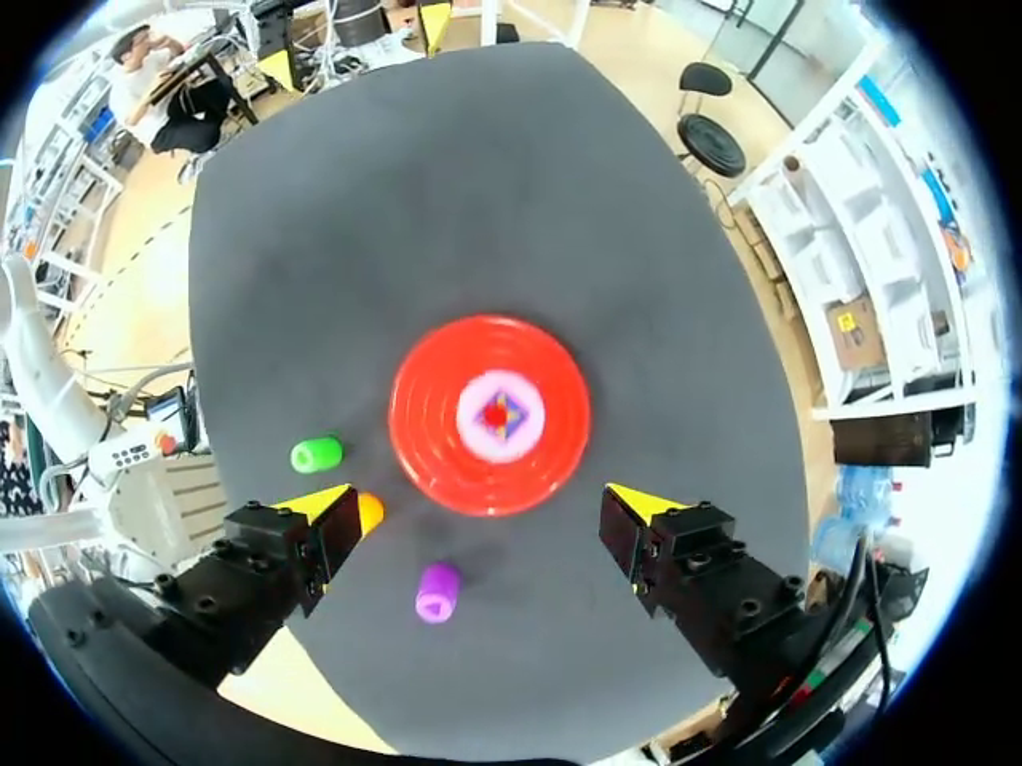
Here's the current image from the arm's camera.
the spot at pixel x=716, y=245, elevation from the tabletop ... 0.000 metres.
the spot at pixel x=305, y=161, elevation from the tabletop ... 0.000 metres.
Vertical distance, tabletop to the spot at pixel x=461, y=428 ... 0.024 metres.
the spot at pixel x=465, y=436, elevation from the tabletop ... 0.024 metres.
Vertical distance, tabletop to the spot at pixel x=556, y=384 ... 0.023 metres.
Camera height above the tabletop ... 0.297 metres.
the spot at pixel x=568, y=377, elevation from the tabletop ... 0.022 metres.
